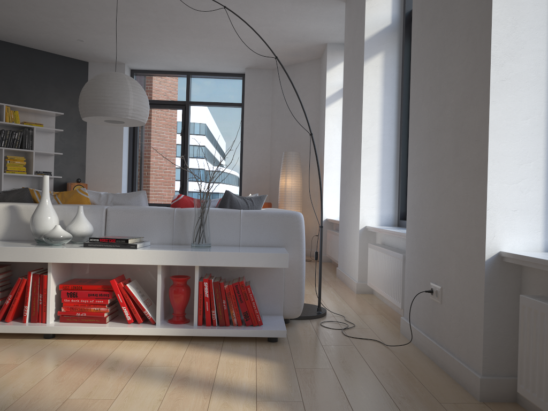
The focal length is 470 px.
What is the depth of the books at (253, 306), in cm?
274.6
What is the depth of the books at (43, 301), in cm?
269.4
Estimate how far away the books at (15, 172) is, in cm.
676.0
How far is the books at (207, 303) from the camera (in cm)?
271.8
